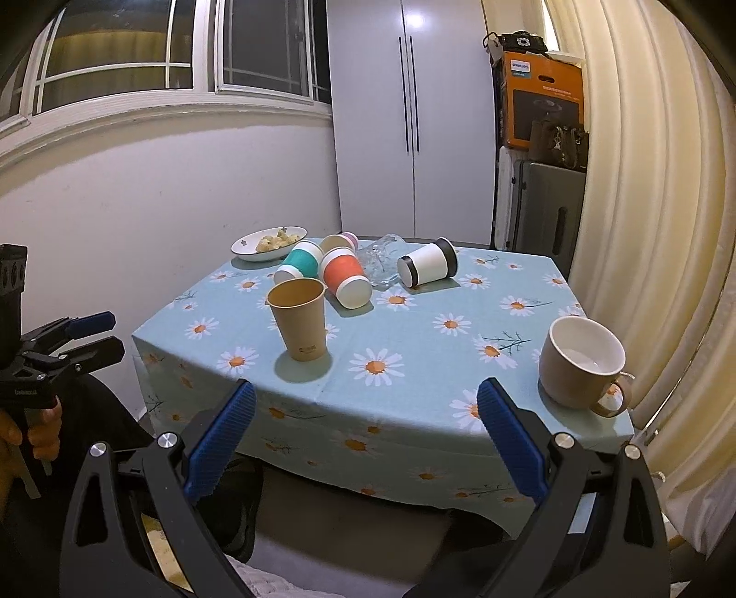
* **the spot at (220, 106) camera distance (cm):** 74.0
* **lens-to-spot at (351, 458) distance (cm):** 33.0
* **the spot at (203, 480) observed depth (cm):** 6.1
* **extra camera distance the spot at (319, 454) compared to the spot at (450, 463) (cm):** 8.4
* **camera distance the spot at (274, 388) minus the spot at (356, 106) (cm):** -112.4
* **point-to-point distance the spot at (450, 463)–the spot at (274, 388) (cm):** 21.9
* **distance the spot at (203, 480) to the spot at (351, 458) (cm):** 30.8
